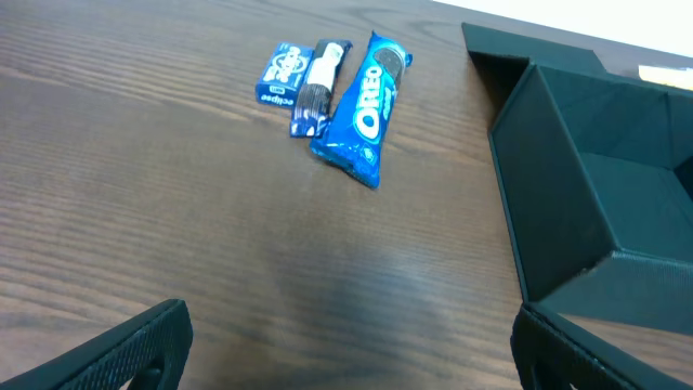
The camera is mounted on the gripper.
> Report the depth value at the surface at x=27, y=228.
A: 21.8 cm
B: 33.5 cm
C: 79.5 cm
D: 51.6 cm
A
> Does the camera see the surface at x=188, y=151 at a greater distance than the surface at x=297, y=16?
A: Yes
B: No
B
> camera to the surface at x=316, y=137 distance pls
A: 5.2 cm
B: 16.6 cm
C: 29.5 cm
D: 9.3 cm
C
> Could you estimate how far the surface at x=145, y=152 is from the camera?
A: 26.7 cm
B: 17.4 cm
A
